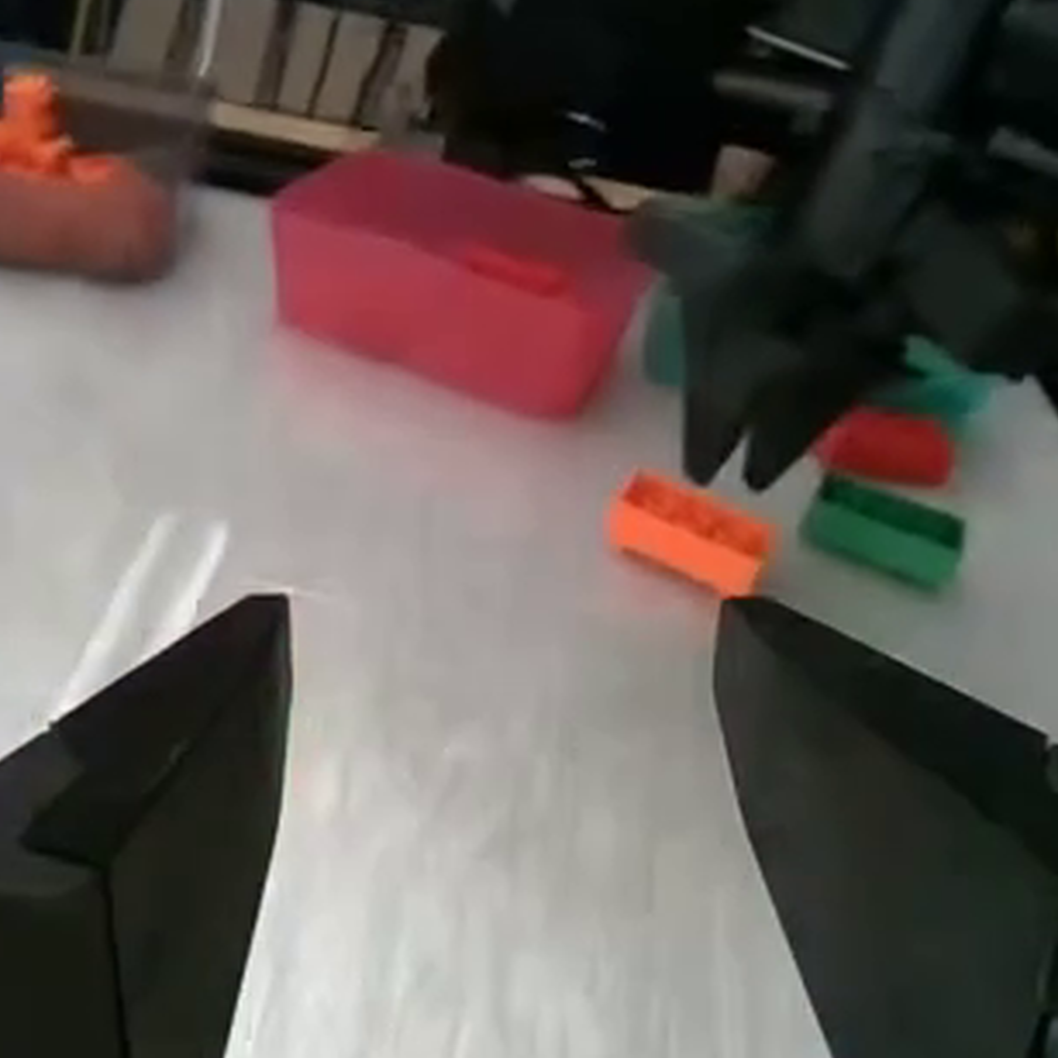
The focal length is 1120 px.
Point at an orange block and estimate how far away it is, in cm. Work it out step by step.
Pixel: (673, 529)
Opposite edges: (615, 500), (763, 566)
Size in pixels = sqrt((763 - 615)**2 + (566 - 500)**2) = 162 px
Real size ~ 6.4 cm
Depth = focal length * real size / size in pixels = 1120 * 6.4 / 162 = 44.2 cm
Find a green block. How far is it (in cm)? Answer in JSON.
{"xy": [870, 529], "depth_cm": 48.1}
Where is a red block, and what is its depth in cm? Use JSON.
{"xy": [887, 446], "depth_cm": 54.6}
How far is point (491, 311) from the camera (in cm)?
53.4
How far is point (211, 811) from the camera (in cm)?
8.0
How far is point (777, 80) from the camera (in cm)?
92.6
